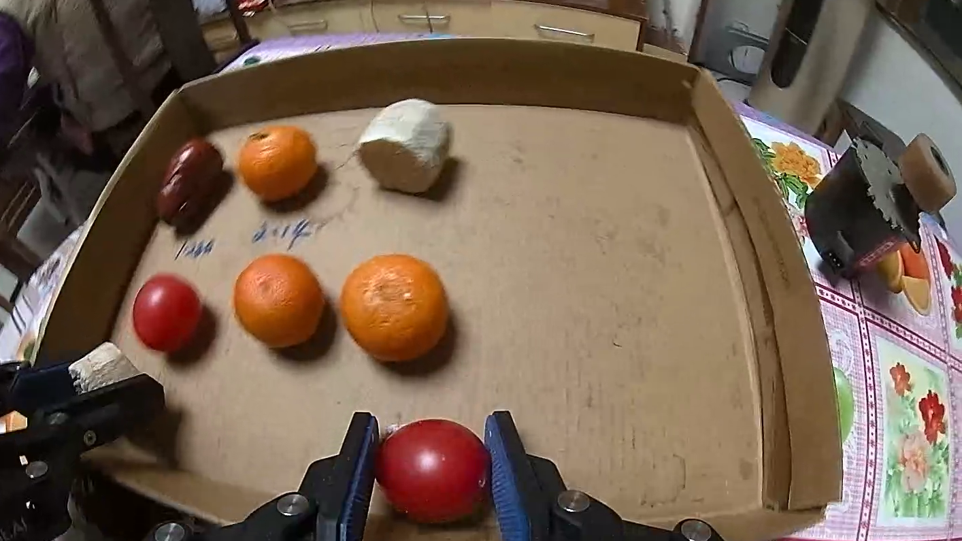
**Question:** In the real world, how wide is the mandarin near <392, 301> in inches?
**Answer:** about 1.3 inches

**Question:** which of the red tomato near <430, 465> and the shallow cardboard tray near <608, 237> does the camera see from farther away
**Answer:** the shallow cardboard tray

**Question:** Using depth, how far is the mandarin near <392, 301> from the shallow cardboard tray near <608, 237> in inches?
**Answer:** about 3.6 inches

